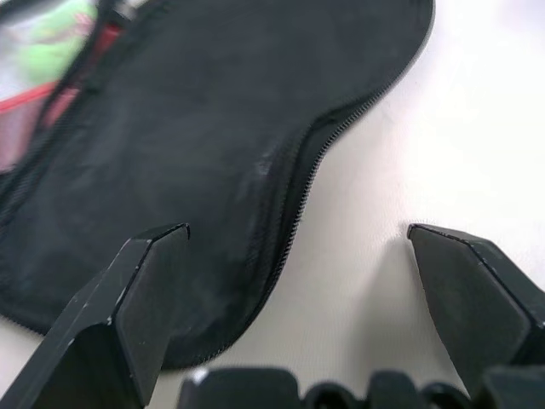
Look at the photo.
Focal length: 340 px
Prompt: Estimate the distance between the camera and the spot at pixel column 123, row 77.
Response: Estimated at 19.3 cm.

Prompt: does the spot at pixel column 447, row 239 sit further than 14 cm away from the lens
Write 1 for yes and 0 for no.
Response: 0

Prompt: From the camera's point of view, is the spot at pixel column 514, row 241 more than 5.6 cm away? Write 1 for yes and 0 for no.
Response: 1

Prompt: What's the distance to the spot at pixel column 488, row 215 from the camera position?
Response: It's 10.9 cm away.

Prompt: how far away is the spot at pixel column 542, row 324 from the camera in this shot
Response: 5.7 cm, roughly.

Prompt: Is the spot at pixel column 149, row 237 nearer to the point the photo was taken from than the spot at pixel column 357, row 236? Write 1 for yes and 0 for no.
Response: 1

